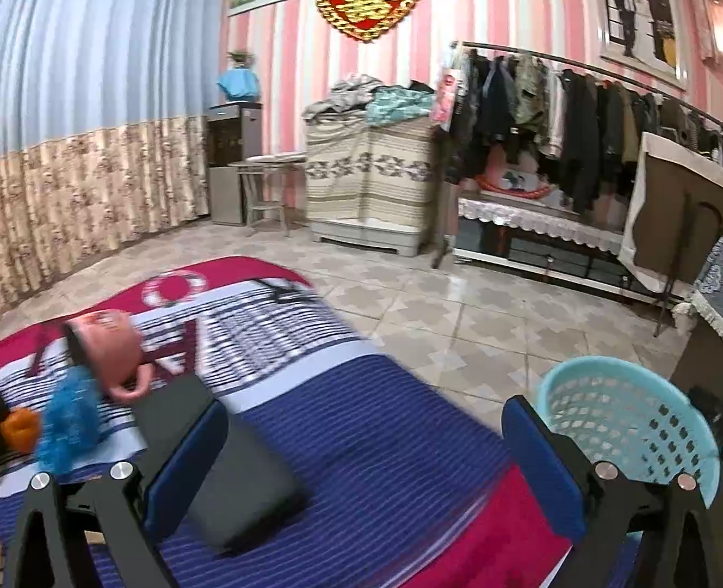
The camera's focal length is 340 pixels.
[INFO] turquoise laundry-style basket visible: yes
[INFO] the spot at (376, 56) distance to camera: 197cm
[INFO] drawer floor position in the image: not in view
